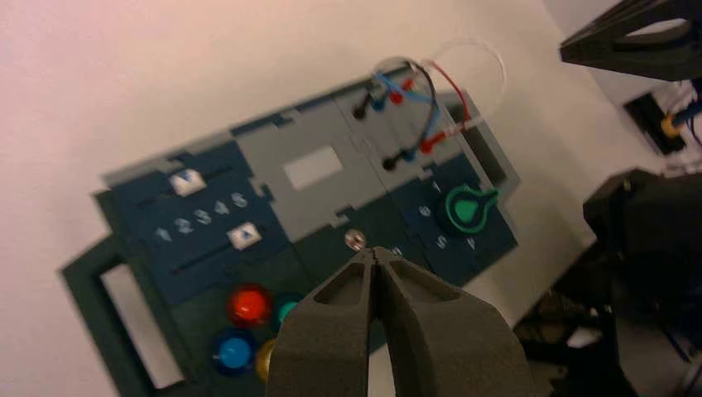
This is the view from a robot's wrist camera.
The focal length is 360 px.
Prompt: which is nearer, the surface at (x=603, y=149) or the box at pixel (x=211, y=289)
A) the box at pixel (x=211, y=289) B) the surface at (x=603, y=149)
Response: A

Prompt: depth of the surface at (x=262, y=178)
A) 20.4 centimetres B) 30.0 centimetres
Response: B

Prompt: Does the camera see the surface at (x=677, y=35) from a shorter distance than the surface at (x=431, y=198)?
A) No B) Yes
Response: B

Prompt: Quick one: the surface at (x=31, y=231) nearer the lens than the surface at (x=449, y=291)?
A) Yes B) No
Response: B

Prompt: I want to know how far the box at pixel (x=211, y=289) is from the surface at (x=449, y=291).
A) 21.9 centimetres B) 40.2 centimetres C) 135.8 centimetres D) 73.9 centimetres
Response: A

Prompt: how far the surface at (x=262, y=178) from the surface at (x=31, y=231)
A) 37.4 centimetres B) 21.2 centimetres
Response: B

Prompt: What distance is the surface at (x=670, y=255) from the camera at?
A) 33.0 centimetres B) 59.7 centimetres C) 107.7 centimetres D) 194.4 centimetres
Response: A

